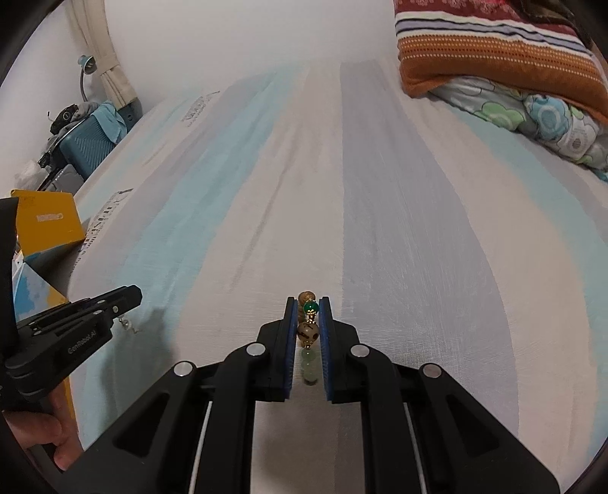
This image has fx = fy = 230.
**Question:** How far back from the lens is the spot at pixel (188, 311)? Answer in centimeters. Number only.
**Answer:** 19.5

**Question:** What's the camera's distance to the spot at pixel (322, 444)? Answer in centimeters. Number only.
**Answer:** 11.6

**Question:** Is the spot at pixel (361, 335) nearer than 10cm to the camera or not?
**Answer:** no

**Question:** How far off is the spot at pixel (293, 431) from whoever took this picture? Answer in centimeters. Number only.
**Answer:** 12.5

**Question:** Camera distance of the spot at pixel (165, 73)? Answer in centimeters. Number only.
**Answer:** 72.2

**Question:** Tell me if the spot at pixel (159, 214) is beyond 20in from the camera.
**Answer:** no

